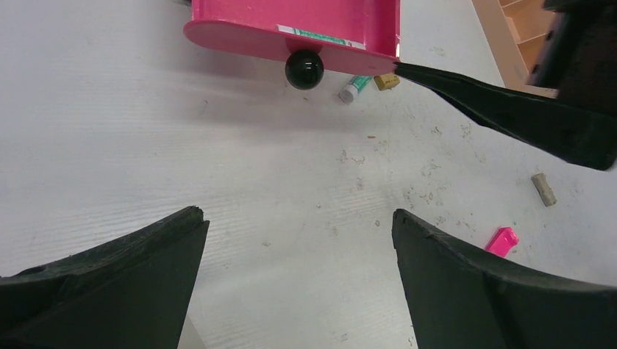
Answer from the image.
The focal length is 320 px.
Question: Tell me how far into the scene the loose tube at (354,86) sits, measured from the camera. Report lengths in centimetres.
Answer: approximately 39.4 cm

Question: I'd like to know which is nearer the camera: the point at (432,235) or the highlighter at (503,239).
Answer: the point at (432,235)

Question: The point at (546,40) further away than the point at (12,103)? (Y/N)
Answer: N

Question: Any idea how far the highlighter at (503,239) is from the loose tube at (354,86) in centimetres?
Answer: approximately 29.8 cm

Question: Between the point at (112,56) and the point at (482,148), which is nearer the lens?
Answer: the point at (112,56)

Question: Looking at this photo, what's the depth of the point at (169,120) in centimetres?
Answer: approximately 30.0 cm

